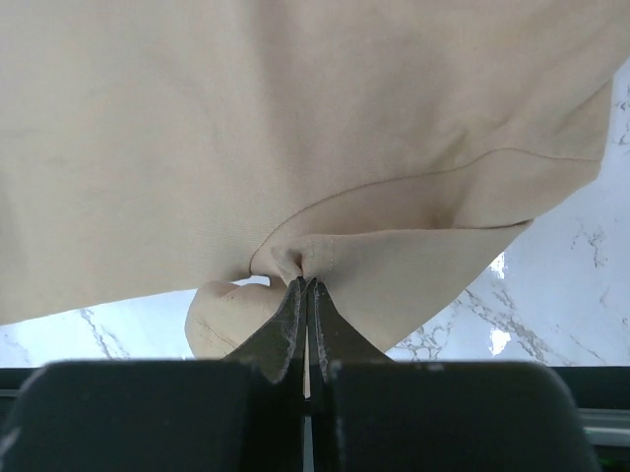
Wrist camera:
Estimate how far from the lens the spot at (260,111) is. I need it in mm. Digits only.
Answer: 248
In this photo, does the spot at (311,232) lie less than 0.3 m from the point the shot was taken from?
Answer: yep
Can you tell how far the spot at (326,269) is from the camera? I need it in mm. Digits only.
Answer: 164
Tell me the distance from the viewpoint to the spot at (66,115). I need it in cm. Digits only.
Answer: 29.9
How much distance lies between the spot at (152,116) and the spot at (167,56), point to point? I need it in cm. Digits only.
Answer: 4.3
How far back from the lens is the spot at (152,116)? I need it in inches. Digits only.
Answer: 10.8
